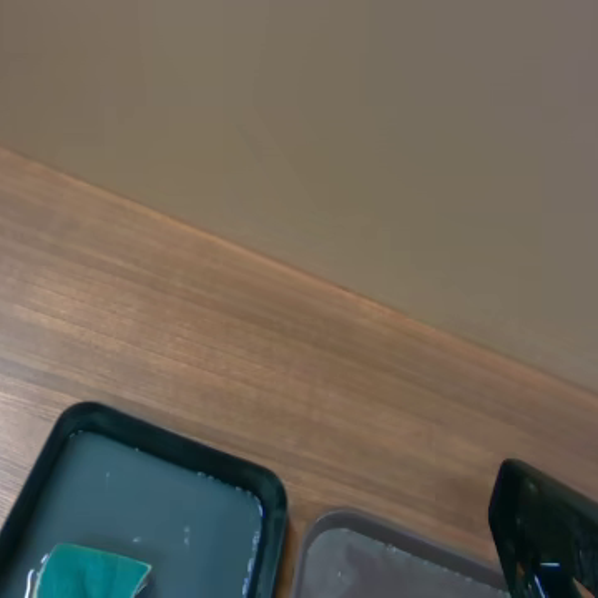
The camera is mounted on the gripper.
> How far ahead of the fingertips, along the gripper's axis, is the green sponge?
About 167mm
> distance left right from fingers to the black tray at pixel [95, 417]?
Left 103mm
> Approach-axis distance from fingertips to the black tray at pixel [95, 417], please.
About 278mm
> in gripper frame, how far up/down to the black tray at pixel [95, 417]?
Down 205mm
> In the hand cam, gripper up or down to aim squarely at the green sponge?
Down
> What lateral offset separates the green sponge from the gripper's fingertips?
Left 91mm
